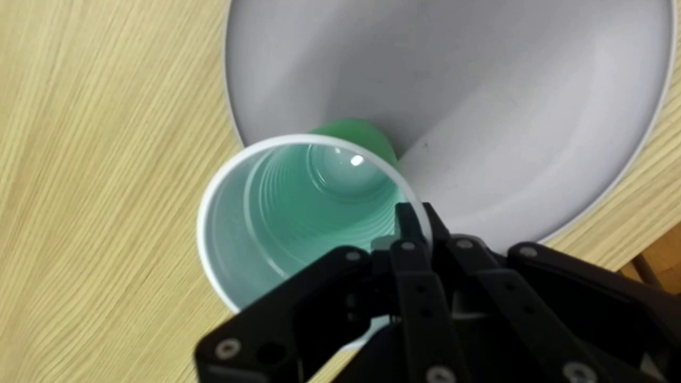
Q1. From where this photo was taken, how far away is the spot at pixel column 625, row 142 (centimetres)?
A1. 23.5 centimetres.

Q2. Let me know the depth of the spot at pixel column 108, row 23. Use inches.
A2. 10.7 inches.

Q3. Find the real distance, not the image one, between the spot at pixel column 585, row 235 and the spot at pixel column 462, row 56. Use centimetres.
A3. 14.5 centimetres.

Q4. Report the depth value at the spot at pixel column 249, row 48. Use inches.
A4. 10.0 inches.

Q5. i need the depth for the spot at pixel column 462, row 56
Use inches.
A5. 9.4 inches.

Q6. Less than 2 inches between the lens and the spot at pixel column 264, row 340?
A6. No.

